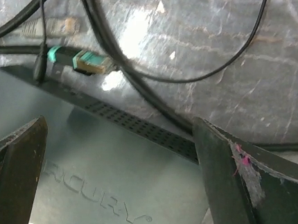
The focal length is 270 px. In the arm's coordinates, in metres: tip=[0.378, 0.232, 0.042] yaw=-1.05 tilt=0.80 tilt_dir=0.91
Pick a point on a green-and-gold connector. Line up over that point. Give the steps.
Green-and-gold connector: at (77, 59)
Where the gripper would land: (126, 121)
Offset right in the picture ≈ -0.036 m
Offset up in the picture ≈ 0.036 m
Picture right, in the arm's axes = (cos(yaw), sin(yaw)) = (cos(-1.05), sin(-1.05)) = (0.498, -0.867)
Picture up, in the arm's axes = (-sin(yaw), cos(yaw)) = (0.867, 0.498)
Move = offset right × picture right + offset up × picture up = -0.036 × (0.498, -0.867) + 0.036 × (0.867, 0.498) = (0.013, 0.049) m
Target = tip + move = (0.378, 0.232) + (0.013, 0.049) = (0.391, 0.281) m
Distance to move = √(0.013² + 0.049²) = 0.051 m
Lined up to begin with (within 0.02 m)? 0.051 ≥ 0.02, so no
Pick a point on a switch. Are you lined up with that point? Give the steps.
Switch: at (104, 171)
Where the gripper would land: (126, 121)
Offset right in the picture ≈ -0.013 m
Offset up in the picture ≈ -0.031 m
Picture right, in the arm's axes = (cos(yaw), sin(yaw)) = (cos(-1.05), sin(-1.05)) = (0.498, -0.867)
Picture up, in the arm's axes = (-sin(yaw), cos(yaw)) = (0.867, 0.498)
Move = offset right × picture right + offset up × picture up = -0.013 × (0.498, -0.867) + (-0.031) × (0.867, 0.498) = (-0.033, -0.004) m
Target = tip + move = (0.378, 0.232) + (-0.033, -0.004) = (0.345, 0.228) m
Distance to move = √((-0.033)² + (-0.004)²) = 0.033 m
Lined up (within 0.02 m)? 0.033 ≥ 0.02, so no
